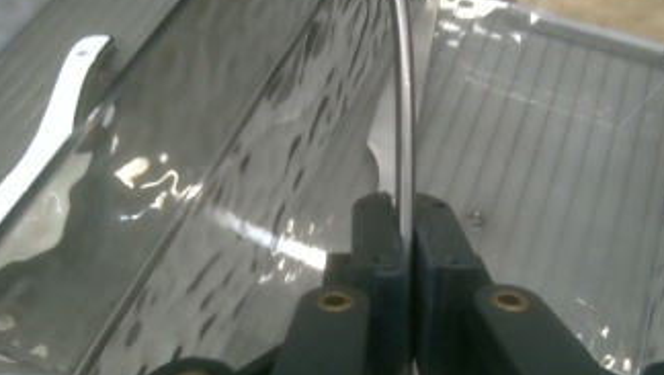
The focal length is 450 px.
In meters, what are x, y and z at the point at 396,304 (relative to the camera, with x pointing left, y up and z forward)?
(-0.011, -0.020, 0.076)

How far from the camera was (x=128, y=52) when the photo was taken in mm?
244

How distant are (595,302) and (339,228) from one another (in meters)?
0.108

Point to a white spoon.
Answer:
(37,158)

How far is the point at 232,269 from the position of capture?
7.44 inches

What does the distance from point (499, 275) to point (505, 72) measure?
10.4 cm

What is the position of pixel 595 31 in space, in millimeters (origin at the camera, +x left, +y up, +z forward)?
(-137, 81, 225)

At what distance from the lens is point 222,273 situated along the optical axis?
0.620ft

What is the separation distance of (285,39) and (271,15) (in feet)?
0.069

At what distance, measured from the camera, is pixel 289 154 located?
0.688 feet

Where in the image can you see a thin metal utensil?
[402,107]

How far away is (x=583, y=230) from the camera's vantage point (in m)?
0.182

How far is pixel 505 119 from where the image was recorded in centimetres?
20.8

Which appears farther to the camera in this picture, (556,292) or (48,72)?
(48,72)

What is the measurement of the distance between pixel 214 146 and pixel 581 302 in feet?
0.546

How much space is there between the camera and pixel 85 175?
0.139 metres

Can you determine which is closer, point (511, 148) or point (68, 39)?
point (511, 148)

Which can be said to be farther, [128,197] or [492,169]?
[492,169]

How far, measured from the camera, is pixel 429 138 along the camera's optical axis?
207mm
